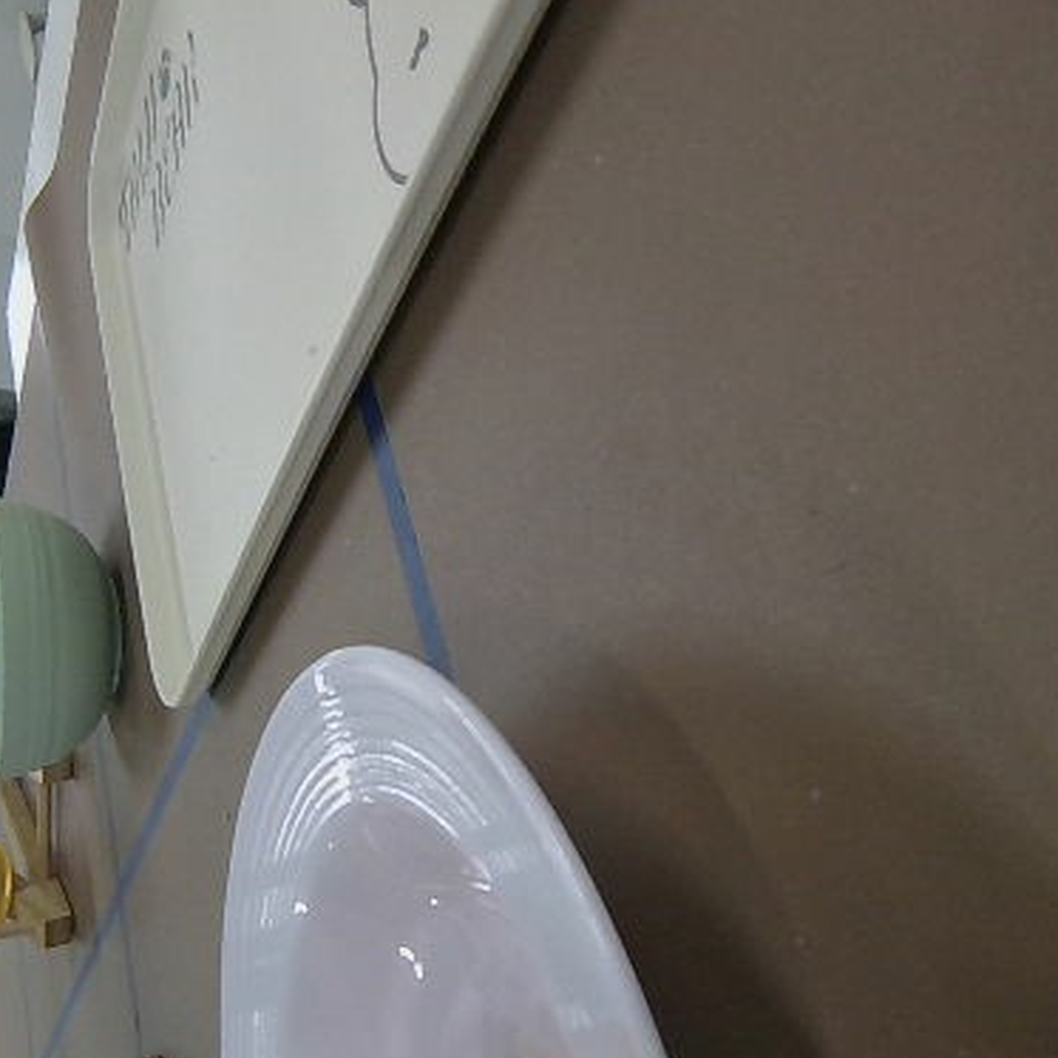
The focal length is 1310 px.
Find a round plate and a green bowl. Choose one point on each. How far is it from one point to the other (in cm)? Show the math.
Round plate: pixel (421, 934), depth ~ 27.4 cm
Green bowl: pixel (41, 585), depth ~ 57.6 cm
Difference across the image ~ 19.9 cm
Depth difference = 57.6 - 27.4 = 30.2 cm
Total distance = sqrt(difference across the image**2 + depth difference**2) = sqrt(19.9**2 + 30.2**2) = 36.2 cm
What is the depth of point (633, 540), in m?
0.224
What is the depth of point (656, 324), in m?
0.216
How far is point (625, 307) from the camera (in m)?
0.225
